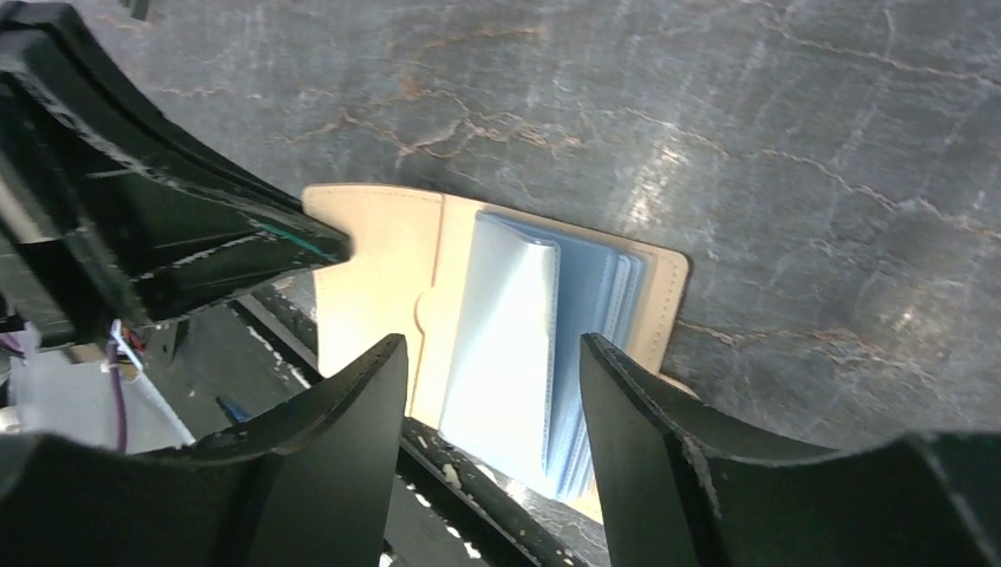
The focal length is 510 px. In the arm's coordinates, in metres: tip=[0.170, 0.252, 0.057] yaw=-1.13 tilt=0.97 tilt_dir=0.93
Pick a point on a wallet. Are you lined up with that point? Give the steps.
Wallet: pixel (484, 278)
Spot straight below the gripper: (552, 327)
Gap right in the picture ≈ -0.031 m
Gap up in the picture ≈ 0.017 m
Picture right, in the arm's axes = (cos(yaw), sin(yaw)) = (cos(-1.13), sin(-1.13)) = (0.427, -0.904)
Picture up, in the arm's axes = (-sin(yaw), cos(yaw)) = (0.904, 0.427)
Move = gap right × picture right + gap up × picture up = -0.031 × (0.427, -0.904) + 0.017 × (0.904, 0.427) = (0.002, 0.035) m
New position = tip + move = (0.170, 0.252) + (0.002, 0.035) = (0.172, 0.287) m
Length of the move = √(0.002² + 0.035²) = 0.035 m
Lined up (within 0.02 m)? 0.035 ≥ 0.02, so no
